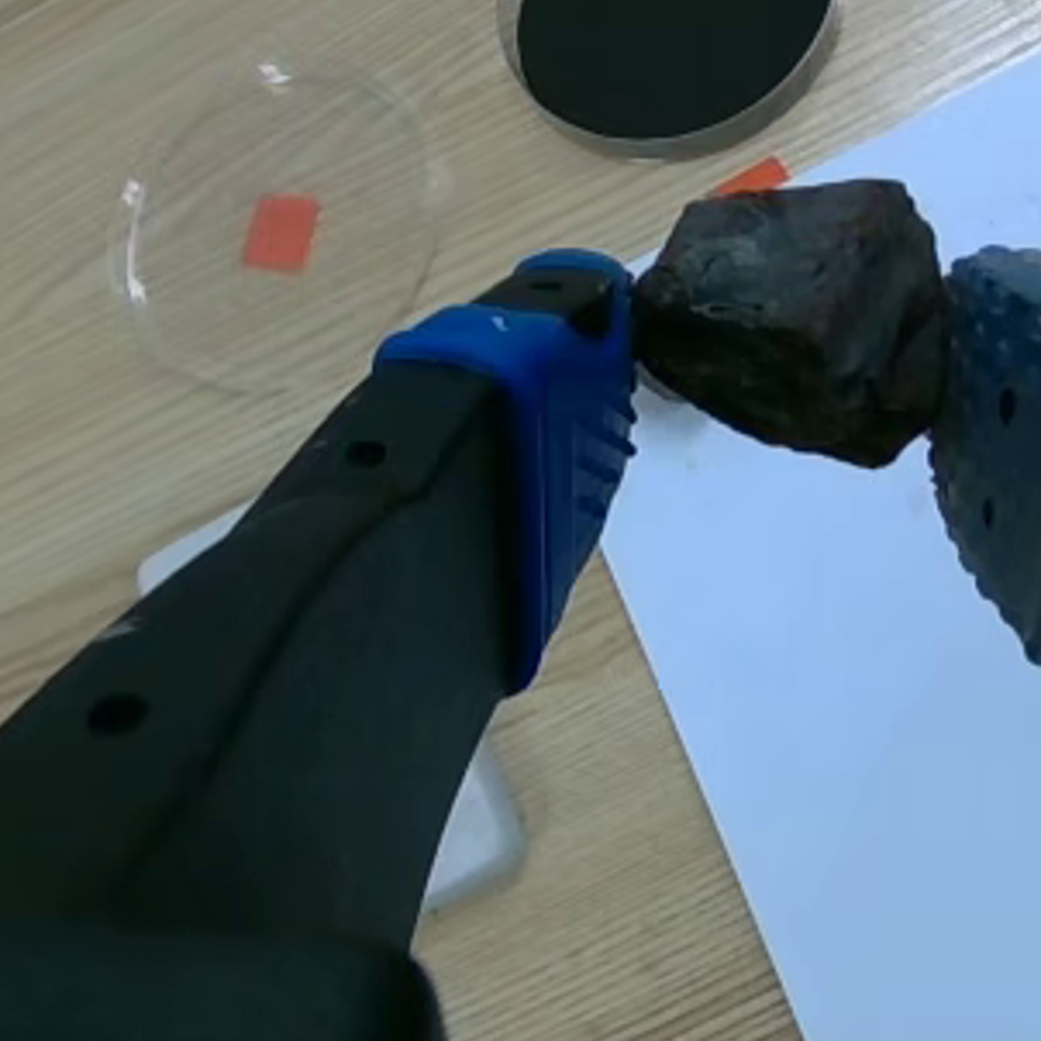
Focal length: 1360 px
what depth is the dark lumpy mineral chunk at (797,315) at Estimated at 13.4 centimetres.
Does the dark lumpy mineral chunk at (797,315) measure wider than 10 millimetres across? Yes
